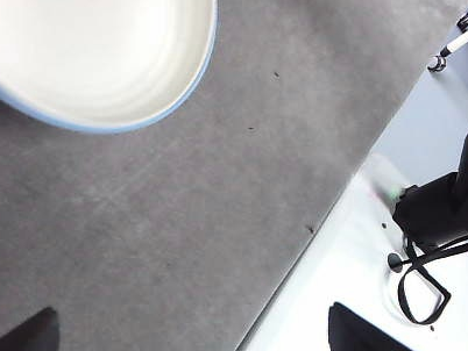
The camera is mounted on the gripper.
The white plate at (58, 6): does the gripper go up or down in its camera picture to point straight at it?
up
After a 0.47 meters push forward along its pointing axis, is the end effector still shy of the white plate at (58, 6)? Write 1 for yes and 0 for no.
0
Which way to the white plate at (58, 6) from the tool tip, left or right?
left
